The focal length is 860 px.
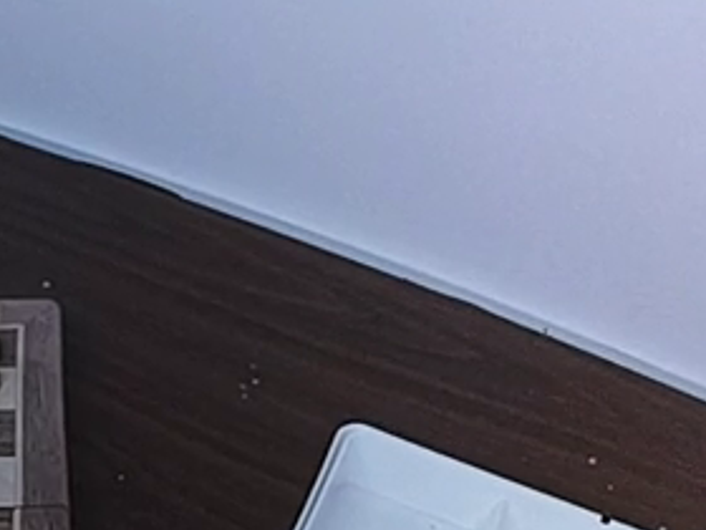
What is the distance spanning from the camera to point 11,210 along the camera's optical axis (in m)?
0.55

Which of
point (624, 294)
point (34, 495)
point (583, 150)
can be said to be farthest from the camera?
point (624, 294)

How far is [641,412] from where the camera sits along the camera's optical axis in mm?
521

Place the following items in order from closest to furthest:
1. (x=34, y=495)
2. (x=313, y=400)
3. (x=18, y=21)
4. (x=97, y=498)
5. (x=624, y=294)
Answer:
(x=34, y=495) → (x=97, y=498) → (x=313, y=400) → (x=624, y=294) → (x=18, y=21)

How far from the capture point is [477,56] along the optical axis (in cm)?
52.1

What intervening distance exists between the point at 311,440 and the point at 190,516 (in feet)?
0.27

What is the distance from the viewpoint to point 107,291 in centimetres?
50.1

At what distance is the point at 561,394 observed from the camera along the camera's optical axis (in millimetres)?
517

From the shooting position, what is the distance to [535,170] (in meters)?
0.55

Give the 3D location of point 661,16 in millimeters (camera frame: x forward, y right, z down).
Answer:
(472, 185, -146)

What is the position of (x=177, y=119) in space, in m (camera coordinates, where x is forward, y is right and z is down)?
(0.607, -0.125, -0.106)

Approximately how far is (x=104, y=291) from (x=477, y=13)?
283mm

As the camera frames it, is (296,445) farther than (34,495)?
Yes

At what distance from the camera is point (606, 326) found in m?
0.58

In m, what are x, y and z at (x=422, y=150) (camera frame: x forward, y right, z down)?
(0.562, 0.046, -0.075)

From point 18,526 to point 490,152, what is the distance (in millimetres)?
366

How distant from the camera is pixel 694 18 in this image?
0.47 meters

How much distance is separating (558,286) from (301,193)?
0.19 m

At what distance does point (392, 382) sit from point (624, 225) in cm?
18.8

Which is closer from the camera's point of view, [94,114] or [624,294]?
[624,294]

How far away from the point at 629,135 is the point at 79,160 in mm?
388

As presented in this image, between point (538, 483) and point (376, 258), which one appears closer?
point (538, 483)

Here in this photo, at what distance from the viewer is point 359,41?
53.9 cm
